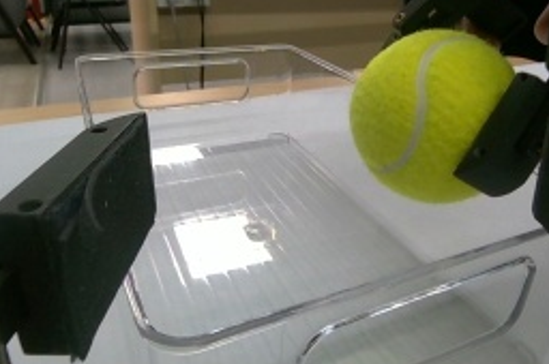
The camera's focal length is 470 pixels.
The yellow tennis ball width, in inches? 1.9
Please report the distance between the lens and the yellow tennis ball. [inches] 6.2
